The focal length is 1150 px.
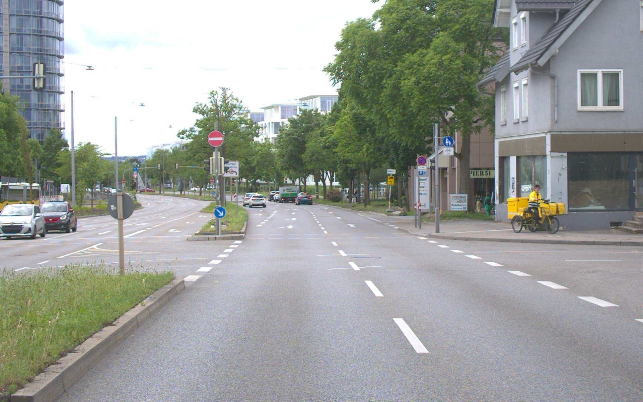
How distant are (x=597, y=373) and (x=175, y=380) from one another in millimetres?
3703

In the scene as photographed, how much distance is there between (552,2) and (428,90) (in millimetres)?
12712

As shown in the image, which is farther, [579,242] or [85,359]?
[579,242]

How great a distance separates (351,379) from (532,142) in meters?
38.2

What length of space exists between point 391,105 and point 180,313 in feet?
151

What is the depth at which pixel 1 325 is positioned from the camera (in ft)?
35.5

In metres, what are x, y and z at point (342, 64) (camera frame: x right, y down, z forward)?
(1.21, -7.00, 61.00)

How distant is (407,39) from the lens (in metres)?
58.6

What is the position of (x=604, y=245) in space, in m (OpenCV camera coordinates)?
(8.45, 1.43, 33.93)

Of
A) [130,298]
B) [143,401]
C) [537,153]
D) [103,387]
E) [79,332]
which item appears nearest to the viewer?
[143,401]

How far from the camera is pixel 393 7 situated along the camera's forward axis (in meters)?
63.1

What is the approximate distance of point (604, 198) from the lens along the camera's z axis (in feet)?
140

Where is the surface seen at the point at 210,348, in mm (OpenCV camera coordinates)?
(-1072, 1483, 11324)

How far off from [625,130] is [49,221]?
24041mm

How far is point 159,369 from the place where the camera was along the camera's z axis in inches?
394

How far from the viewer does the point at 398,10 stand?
59742 mm

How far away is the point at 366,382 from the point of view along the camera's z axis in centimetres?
962

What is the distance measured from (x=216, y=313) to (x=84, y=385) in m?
5.34

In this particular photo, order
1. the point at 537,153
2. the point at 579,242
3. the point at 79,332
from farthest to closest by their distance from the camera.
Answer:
the point at 537,153 > the point at 579,242 > the point at 79,332

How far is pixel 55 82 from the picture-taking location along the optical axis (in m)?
40.2

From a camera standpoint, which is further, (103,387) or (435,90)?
(435,90)

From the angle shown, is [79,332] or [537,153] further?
[537,153]

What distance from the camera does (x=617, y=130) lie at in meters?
41.6
